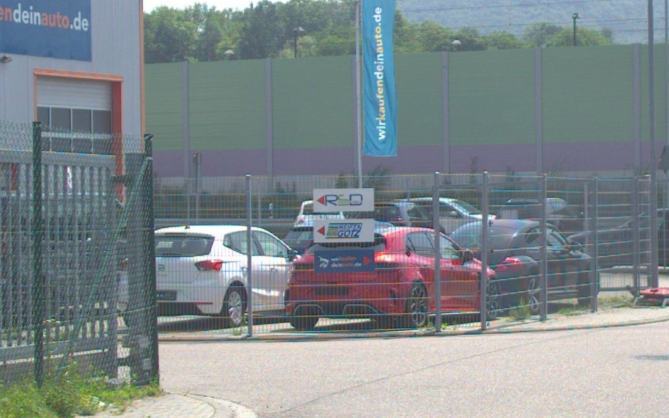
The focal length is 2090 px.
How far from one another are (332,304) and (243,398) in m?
10.7

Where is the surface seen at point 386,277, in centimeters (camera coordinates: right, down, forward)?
(69, 90, 2776)

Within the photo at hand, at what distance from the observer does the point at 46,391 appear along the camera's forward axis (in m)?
14.5

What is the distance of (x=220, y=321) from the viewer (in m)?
30.0

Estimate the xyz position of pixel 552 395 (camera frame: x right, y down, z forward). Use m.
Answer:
(1.77, 1.50, 16.92)

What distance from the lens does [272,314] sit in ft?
89.4

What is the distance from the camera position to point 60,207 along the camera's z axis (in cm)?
1522

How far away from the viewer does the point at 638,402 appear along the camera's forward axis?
643 inches

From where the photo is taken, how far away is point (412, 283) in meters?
27.8

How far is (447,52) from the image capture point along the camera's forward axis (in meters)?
79.5

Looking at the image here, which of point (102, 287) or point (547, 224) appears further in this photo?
point (547, 224)

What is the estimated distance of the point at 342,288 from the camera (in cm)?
2803

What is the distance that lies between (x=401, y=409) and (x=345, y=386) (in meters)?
2.13

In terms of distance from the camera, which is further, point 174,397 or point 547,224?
point 547,224

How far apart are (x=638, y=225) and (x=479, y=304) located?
5018 mm

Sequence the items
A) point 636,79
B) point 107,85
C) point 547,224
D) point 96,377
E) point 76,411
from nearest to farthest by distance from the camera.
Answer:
point 76,411 → point 96,377 → point 547,224 → point 107,85 → point 636,79

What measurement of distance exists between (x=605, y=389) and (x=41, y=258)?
15.8 feet

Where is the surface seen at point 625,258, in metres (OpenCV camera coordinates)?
(4.59, 0.78, 32.96)

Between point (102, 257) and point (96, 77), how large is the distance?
37.8 metres

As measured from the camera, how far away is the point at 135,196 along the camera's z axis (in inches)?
674

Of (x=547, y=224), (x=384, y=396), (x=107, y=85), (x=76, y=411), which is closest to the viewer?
(x=76, y=411)

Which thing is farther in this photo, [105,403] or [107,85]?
[107,85]

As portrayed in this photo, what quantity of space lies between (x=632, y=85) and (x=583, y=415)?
61954 millimetres
